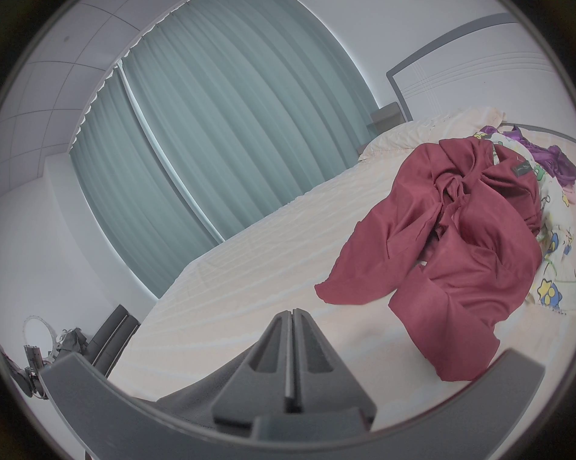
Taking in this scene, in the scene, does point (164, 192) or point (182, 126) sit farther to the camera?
point (164, 192)

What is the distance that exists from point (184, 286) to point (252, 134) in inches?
44.74

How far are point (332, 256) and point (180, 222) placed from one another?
154.1 centimetres

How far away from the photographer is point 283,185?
1.251 meters

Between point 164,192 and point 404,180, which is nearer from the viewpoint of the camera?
point 404,180

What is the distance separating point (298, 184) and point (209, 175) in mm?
747

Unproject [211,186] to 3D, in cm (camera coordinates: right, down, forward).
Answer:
(-64.7, -37.1, 123.0)

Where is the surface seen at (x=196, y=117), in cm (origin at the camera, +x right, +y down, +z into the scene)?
(-74.6, -91.8, 99.1)

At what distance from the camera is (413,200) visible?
0.674ft

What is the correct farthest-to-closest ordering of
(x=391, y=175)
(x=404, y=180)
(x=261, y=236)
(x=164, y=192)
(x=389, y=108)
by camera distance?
(x=164, y=192) → (x=389, y=108) → (x=261, y=236) → (x=391, y=175) → (x=404, y=180)

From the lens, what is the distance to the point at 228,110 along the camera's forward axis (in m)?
0.996

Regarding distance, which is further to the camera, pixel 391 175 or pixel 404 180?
pixel 391 175

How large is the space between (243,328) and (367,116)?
1616mm

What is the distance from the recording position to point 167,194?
1226 millimetres

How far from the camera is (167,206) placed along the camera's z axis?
1.274 metres

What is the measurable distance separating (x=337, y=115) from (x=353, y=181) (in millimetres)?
851

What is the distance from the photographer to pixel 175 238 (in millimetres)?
1410

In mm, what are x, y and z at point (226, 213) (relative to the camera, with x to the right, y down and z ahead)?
(-542, -147, 1329)

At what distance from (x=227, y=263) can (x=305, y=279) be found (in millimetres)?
456

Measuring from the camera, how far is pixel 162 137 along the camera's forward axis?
1.024 metres

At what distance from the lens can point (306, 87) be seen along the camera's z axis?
958 mm

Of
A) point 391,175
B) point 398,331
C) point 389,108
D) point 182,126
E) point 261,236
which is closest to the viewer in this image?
point 398,331

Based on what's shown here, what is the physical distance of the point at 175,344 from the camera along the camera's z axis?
317 mm
